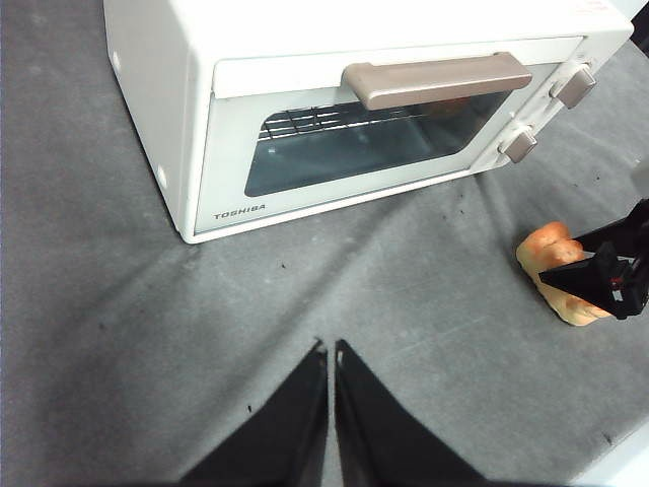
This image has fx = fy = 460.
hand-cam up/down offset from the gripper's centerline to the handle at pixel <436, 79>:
6.7 cm up.
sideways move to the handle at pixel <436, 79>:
6.1 cm right.
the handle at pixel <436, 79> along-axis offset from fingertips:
17.1 cm.
